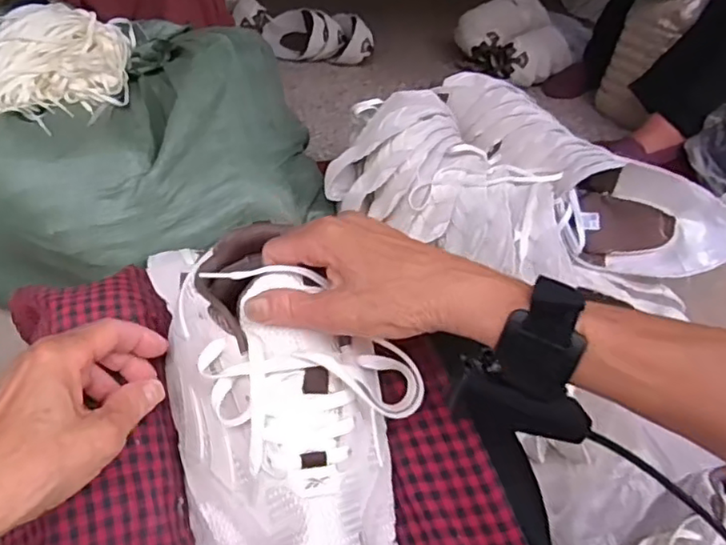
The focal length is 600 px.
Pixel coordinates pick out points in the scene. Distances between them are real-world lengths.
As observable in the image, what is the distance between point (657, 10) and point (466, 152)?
742 millimetres

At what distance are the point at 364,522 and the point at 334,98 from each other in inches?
47.21

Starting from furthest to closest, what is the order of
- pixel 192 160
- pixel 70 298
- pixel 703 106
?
pixel 703 106 → pixel 192 160 → pixel 70 298

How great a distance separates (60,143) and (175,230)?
0.192m

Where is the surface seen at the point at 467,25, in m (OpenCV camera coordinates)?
(0.273, -0.659, 1.597)

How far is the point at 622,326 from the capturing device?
12.32 inches

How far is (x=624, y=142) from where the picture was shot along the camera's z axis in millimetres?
1345

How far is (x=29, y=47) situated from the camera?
0.795 m

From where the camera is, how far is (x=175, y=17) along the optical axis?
1172mm

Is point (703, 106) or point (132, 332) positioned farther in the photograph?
point (703, 106)

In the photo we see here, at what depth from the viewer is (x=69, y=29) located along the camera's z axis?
841mm

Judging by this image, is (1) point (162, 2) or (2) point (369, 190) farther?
(1) point (162, 2)

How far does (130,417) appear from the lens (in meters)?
0.323

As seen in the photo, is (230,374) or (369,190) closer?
(230,374)

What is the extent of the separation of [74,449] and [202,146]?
0.599 metres

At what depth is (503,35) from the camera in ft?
5.060

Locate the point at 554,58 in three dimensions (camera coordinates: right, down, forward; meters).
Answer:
(0.471, -0.545, 1.559)

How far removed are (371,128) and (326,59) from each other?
841 mm

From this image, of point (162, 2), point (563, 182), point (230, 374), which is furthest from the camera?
point (162, 2)

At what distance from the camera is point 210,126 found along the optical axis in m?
0.829

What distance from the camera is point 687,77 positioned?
149.0cm

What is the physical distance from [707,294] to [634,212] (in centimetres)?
36.0

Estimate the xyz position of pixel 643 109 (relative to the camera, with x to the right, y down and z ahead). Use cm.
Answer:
(58.2, -35.3, 135.6)
